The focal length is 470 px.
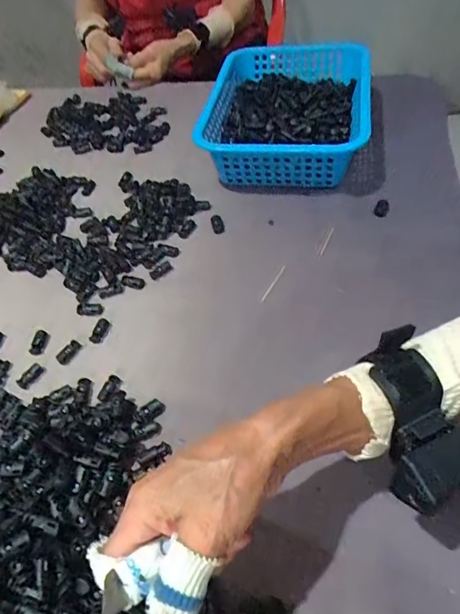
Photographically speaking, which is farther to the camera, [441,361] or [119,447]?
[119,447]

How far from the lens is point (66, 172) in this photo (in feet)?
2.33

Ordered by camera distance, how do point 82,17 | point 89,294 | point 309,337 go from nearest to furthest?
point 89,294, point 309,337, point 82,17

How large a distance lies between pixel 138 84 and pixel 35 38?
545 millimetres

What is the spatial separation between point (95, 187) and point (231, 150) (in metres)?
0.22

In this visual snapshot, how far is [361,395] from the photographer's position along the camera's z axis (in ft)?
0.90

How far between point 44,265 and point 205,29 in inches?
25.17

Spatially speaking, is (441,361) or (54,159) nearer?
(441,361)

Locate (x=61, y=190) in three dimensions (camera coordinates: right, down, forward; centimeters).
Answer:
(-24.2, -16.8, 67.0)

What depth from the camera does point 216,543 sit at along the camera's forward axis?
0.754 feet

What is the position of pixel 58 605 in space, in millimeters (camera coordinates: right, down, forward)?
(-115, 200, 315)

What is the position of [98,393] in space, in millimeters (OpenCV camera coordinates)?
(-127, 83, 450)

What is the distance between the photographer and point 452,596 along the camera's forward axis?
1.024 feet

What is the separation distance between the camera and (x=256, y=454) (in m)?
0.25

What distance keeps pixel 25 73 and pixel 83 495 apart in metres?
1.29

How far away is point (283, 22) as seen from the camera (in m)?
1.12

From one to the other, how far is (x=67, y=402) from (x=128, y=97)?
0.62m

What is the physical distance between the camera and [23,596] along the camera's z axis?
318 millimetres

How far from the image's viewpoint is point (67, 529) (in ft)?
1.13

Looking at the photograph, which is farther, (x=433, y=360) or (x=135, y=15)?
(x=135, y=15)

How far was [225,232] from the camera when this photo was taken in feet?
1.94

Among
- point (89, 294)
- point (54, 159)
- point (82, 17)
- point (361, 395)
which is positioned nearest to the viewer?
point (361, 395)

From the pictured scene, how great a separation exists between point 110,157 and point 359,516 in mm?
610
